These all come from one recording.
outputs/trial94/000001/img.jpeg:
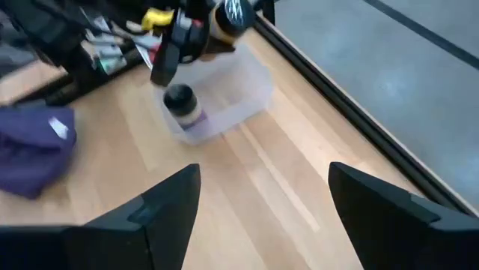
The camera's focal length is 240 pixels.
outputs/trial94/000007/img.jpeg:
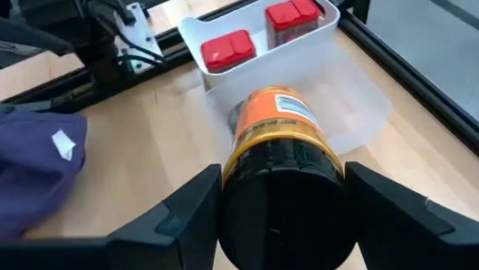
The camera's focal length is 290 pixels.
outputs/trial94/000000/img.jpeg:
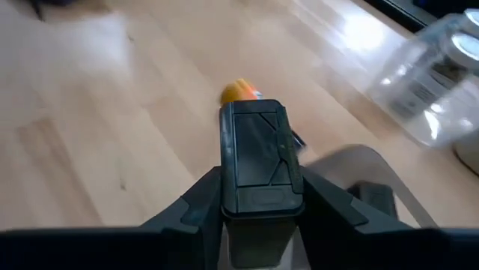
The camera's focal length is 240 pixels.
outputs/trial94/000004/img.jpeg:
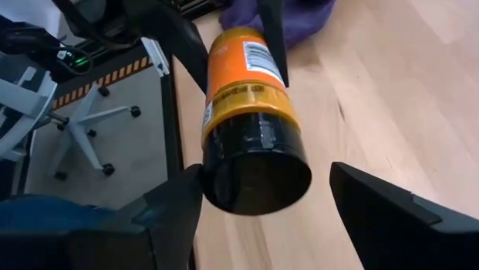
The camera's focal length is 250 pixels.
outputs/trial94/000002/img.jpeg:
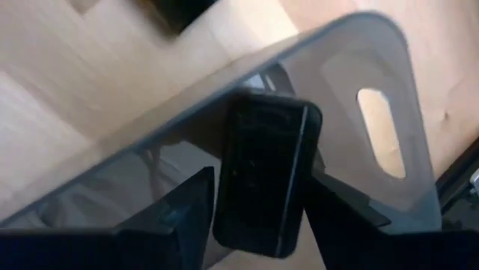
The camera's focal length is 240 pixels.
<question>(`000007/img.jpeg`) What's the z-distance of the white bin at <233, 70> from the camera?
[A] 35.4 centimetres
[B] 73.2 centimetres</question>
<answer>A</answer>
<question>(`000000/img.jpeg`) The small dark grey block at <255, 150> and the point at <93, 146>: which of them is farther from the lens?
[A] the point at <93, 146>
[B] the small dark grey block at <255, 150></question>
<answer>A</answer>
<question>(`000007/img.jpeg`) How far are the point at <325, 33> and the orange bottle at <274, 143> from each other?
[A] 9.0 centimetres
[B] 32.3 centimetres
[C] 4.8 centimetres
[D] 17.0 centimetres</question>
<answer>B</answer>
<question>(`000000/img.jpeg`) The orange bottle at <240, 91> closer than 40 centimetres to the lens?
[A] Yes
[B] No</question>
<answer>A</answer>
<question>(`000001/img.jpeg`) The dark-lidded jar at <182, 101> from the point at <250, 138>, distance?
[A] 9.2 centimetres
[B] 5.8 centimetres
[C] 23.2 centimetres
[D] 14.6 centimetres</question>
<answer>D</answer>
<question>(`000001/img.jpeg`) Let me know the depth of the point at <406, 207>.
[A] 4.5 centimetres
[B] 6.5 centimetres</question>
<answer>B</answer>
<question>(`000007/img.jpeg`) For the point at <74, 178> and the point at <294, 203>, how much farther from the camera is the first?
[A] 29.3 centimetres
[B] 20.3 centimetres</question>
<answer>A</answer>
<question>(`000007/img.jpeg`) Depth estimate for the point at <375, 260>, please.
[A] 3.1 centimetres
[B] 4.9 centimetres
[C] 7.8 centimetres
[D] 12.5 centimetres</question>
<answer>C</answer>
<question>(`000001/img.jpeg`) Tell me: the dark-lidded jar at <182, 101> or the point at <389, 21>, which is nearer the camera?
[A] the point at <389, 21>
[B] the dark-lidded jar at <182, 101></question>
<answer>B</answer>
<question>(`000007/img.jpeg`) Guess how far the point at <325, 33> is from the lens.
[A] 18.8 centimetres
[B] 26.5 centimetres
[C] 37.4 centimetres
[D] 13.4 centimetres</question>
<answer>C</answer>
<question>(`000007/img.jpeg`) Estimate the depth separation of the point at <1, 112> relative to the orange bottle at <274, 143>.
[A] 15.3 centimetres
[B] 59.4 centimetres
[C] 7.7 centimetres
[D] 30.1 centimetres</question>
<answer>D</answer>
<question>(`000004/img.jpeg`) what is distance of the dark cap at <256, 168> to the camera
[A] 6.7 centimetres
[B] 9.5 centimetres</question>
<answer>B</answer>
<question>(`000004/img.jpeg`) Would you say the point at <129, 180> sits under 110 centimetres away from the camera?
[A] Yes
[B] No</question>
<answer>B</answer>
